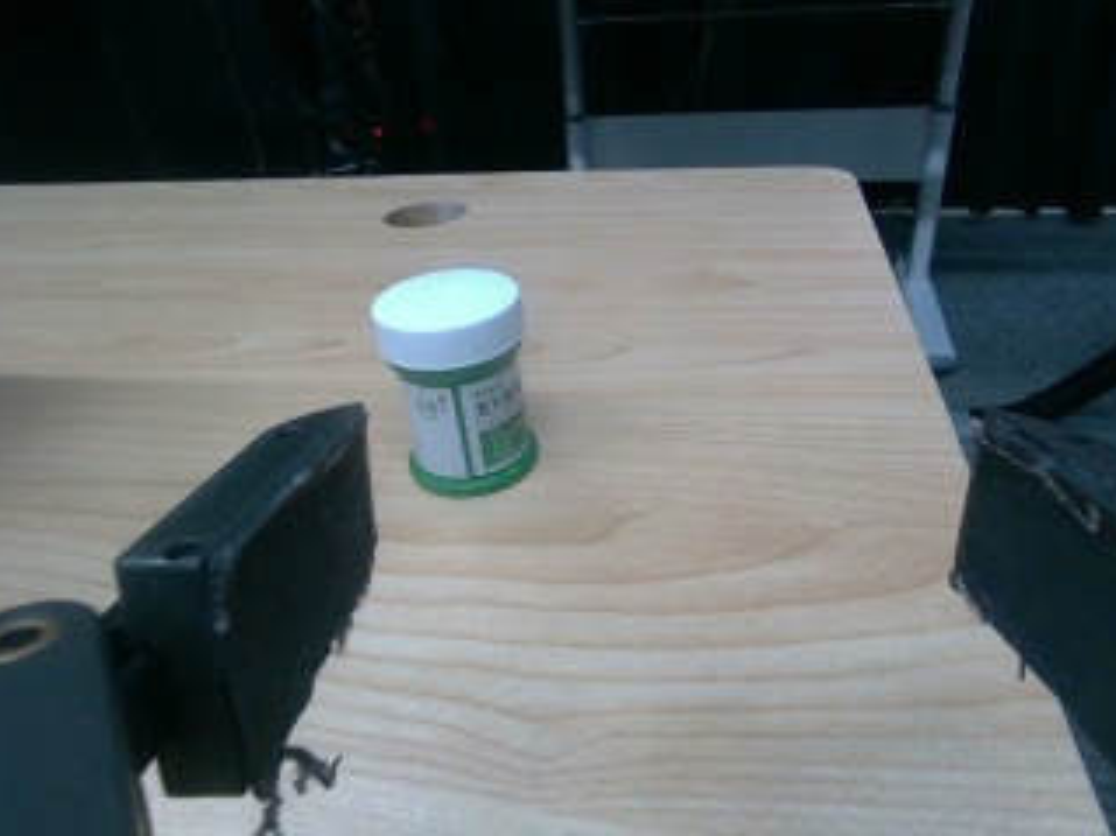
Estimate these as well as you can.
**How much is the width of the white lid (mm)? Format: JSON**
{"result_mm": 37}

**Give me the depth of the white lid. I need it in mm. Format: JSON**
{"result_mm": 194}

